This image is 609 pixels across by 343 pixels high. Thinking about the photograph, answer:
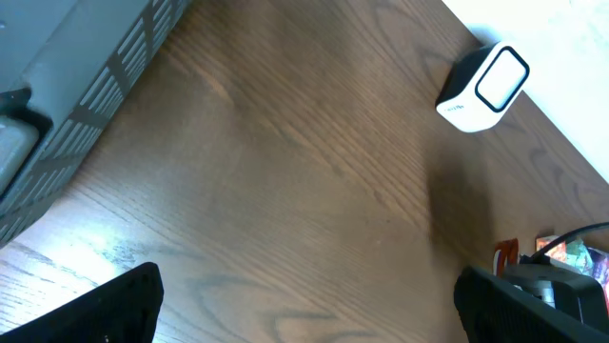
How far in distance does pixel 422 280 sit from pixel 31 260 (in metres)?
0.53

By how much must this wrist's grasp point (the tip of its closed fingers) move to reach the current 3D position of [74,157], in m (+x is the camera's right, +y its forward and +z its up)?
(-0.185, 0.149, 0.045)

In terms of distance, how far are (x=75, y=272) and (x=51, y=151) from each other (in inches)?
9.00

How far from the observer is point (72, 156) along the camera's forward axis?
0.24m

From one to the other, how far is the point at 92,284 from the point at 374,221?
1.224 feet

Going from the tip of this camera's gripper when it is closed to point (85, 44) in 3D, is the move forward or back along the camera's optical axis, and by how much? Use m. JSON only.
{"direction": "forward", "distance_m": 0.053}

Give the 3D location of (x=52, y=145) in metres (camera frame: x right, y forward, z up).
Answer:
(-0.140, 0.169, 0.015)

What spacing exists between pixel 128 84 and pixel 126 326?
24.3 cm

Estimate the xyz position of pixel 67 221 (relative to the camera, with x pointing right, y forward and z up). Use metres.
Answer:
(-0.259, 0.329, -0.053)

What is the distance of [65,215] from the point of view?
329 mm

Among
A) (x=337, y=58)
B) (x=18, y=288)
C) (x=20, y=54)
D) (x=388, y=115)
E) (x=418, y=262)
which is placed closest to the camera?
(x=20, y=54)

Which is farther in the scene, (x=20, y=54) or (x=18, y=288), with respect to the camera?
(x=18, y=288)

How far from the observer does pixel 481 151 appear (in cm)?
56.5

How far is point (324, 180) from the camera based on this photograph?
44.5 cm

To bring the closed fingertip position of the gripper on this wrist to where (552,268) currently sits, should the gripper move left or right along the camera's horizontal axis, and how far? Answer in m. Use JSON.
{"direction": "right", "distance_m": 0.250}

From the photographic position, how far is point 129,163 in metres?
0.35

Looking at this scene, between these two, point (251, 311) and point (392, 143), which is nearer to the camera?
point (251, 311)

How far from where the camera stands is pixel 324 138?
1.453 ft

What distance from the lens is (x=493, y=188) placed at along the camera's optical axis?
58.0 cm

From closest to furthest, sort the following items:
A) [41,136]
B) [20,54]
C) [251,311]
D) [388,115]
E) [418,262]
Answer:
1. [41,136]
2. [20,54]
3. [251,311]
4. [388,115]
5. [418,262]

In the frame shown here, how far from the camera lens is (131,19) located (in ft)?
0.52

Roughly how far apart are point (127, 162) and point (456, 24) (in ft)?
1.83

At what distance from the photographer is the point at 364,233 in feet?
1.55

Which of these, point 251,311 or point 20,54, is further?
point 251,311

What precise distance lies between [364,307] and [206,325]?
0.774 ft

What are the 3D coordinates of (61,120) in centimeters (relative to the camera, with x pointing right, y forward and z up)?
(-12.7, 15.7, 2.7)

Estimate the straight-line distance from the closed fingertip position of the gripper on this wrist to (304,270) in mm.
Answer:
358
